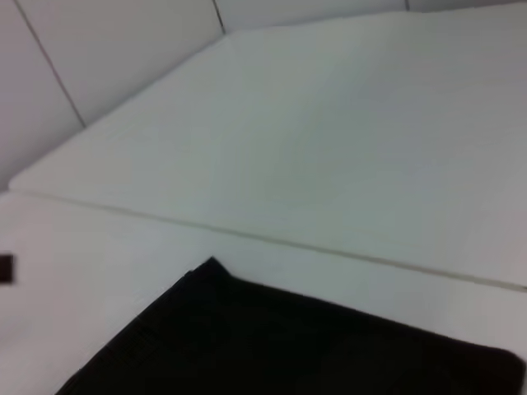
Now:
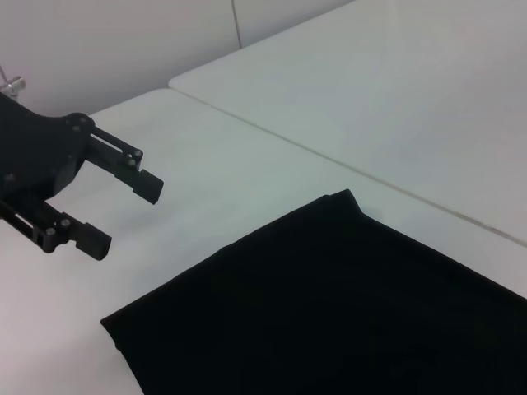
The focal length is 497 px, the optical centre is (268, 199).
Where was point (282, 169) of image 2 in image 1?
[142, 250]
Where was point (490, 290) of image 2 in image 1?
[378, 331]
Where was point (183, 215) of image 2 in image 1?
[31, 341]
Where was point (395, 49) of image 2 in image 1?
[240, 95]
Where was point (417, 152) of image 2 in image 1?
[279, 195]
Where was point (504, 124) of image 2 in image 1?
[354, 145]
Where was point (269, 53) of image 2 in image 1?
[115, 126]
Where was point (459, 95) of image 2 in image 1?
[308, 126]
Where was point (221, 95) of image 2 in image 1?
[67, 183]
